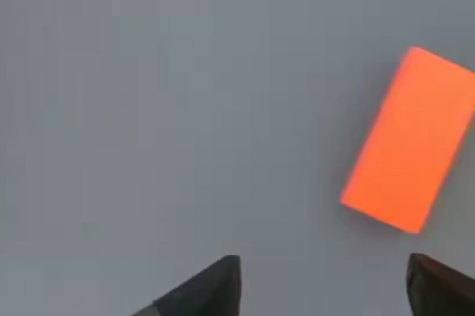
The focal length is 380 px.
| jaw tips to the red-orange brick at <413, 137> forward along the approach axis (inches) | 1.8 |
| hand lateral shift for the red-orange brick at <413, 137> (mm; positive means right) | +35 |
